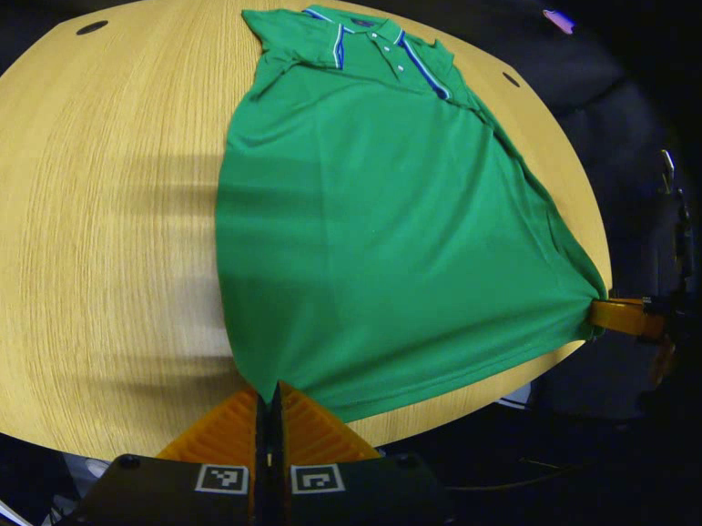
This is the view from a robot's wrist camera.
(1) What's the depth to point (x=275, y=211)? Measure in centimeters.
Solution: around 20.7 cm
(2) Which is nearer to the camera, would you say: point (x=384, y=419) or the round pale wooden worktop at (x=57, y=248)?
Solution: the round pale wooden worktop at (x=57, y=248)
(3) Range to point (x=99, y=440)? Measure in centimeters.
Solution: around 11.2 cm
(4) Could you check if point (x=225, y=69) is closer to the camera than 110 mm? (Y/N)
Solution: N
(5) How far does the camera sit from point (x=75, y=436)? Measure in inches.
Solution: around 4.0 in
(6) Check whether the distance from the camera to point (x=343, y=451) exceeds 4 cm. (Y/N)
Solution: Y
